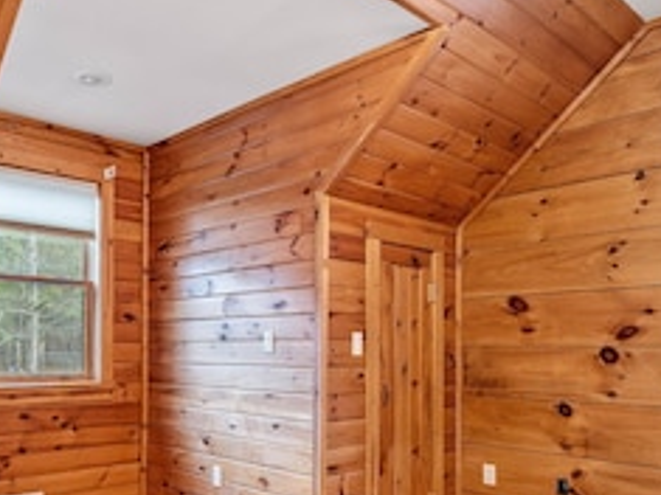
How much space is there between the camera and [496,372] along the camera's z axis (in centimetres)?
391

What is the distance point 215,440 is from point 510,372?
1820 mm

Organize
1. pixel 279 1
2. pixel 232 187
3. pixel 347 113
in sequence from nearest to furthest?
pixel 279 1 < pixel 347 113 < pixel 232 187

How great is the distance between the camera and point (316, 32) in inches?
119

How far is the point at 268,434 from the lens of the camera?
11.2ft

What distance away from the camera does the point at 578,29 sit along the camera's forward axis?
3.43 metres

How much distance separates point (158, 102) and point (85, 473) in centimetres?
235

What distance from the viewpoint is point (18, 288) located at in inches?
149

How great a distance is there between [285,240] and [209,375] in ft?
3.31

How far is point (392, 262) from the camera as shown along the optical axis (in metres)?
3.78

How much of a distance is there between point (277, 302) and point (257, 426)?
0.72 metres

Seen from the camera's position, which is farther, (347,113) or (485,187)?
(485,187)

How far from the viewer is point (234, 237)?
3.84 meters

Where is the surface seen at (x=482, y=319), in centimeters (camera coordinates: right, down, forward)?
(90, 49, 403)

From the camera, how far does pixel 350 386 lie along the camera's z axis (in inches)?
134

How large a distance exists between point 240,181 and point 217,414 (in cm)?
141

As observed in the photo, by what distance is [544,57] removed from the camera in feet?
11.3

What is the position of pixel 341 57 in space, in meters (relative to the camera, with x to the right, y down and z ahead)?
(0.01, -0.84, 3.29)

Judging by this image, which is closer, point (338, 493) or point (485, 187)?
point (338, 493)

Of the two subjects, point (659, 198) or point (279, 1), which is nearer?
point (279, 1)

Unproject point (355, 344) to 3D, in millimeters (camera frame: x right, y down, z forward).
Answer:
(114, 561, 3468)

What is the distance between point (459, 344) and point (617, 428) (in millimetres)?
1039

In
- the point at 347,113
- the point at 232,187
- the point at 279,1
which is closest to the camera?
the point at 279,1
